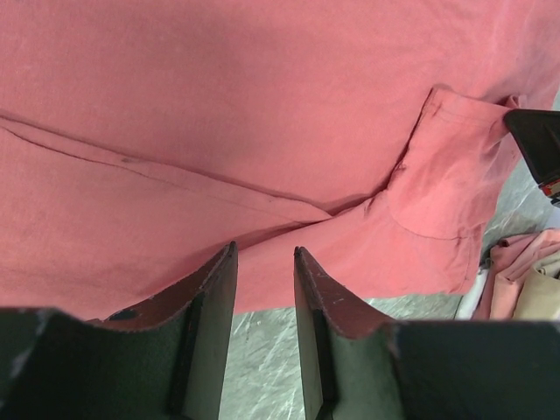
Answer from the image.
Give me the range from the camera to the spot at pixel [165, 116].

~7.0 inches.

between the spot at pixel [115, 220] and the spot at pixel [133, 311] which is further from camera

The spot at pixel [115, 220].

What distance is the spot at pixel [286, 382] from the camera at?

~13.6 inches.

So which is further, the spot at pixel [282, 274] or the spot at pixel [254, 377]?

The spot at pixel [254, 377].

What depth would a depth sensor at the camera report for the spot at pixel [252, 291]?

~10.3 inches.

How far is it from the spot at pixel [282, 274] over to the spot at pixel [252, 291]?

~1.1 inches.

